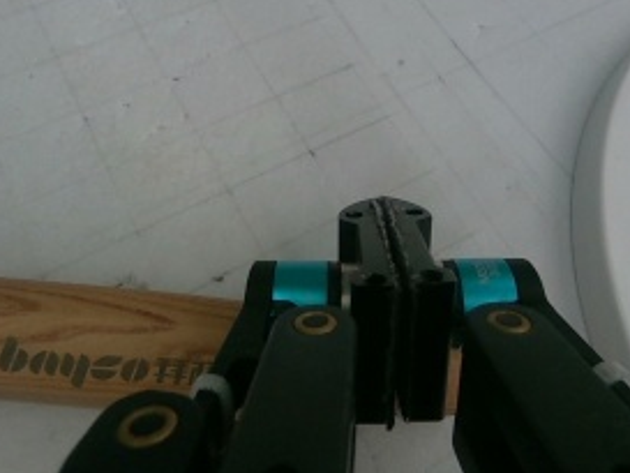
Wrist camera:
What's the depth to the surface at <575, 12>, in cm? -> 15.2 centimetres from the camera.
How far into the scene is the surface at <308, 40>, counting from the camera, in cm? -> Somewhere near 14.4 centimetres.
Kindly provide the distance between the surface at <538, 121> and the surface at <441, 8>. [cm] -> That's roughly 4.7 centimetres.
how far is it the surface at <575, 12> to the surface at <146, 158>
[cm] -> Around 13.6 centimetres, point to point.
